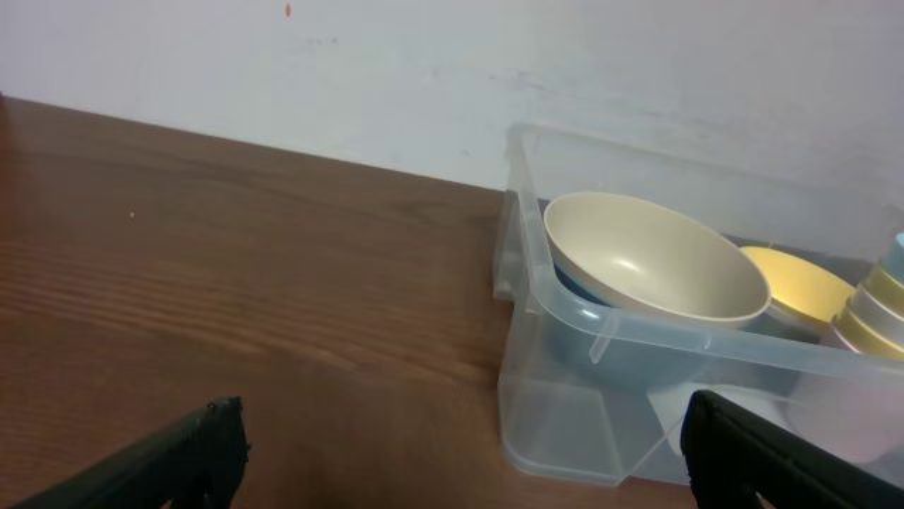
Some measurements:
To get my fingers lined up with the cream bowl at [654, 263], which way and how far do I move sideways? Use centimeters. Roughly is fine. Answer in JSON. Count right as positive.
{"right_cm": 17}
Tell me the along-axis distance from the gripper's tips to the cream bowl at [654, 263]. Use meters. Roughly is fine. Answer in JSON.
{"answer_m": 0.28}
